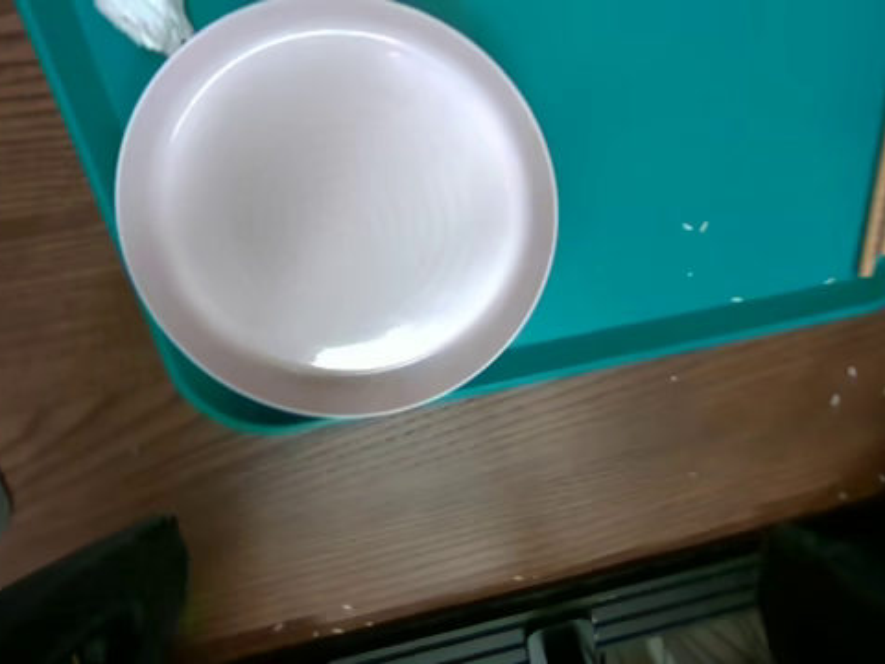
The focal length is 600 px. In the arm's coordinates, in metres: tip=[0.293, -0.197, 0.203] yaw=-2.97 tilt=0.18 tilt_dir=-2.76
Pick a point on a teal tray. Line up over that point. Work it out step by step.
Teal tray: pixel (708, 102)
Going straight down, the gripper lands at: (396, 228)
Gap right in the picture ≈ 0.150 m
Gap up in the picture ≈ 0.056 m
Picture right, in the arm's axes = (cos(yaw), sin(yaw)) = (cos(-2.97), sin(-2.97)) = (-0.985, -0.171)
Picture up, in the arm's axes = (-sin(yaw), cos(yaw)) = (0.171, -0.985)
Move = gap right × picture right + gap up × picture up = 0.150 × (-0.985, -0.171) + 0.056 × (0.171, -0.985) = (-0.138, -0.081) m
Goal = tip + move = (0.293, -0.197) + (-0.138, -0.081) = (0.155, -0.278) m
Length of the move = √((-0.138)² + (-0.081)²) = 0.160 m
Lined up to begin with (within 0.02 m)? 0.160 ≥ 0.02, so no
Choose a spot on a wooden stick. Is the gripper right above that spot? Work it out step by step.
Wooden stick: pixel (873, 242)
Going straight down, the gripper lands at: (396, 228)
Gap right in the picture ≈ 0.258 m
Gap up in the picture ≈ -0.014 m
Picture right, in the arm's axes = (cos(yaw), sin(yaw)) = (cos(-2.97), sin(-2.97)) = (-0.985, -0.171)
Picture up, in the arm's axes = (-sin(yaw), cos(yaw)) = (0.171, -0.985)
Move = gap right × picture right + gap up × picture up = 0.258 × (-0.985, -0.171) + (-0.014) × (0.171, -0.985) = (-0.257, -0.030) m
Goal = tip + move = (0.293, -0.197) + (-0.257, -0.030) = (0.036, -0.227) m
Length of the move = √((-0.257)² + (-0.030)²) = 0.259 m
Lined up (within 0.02 m)? 0.259 ≥ 0.02, so no
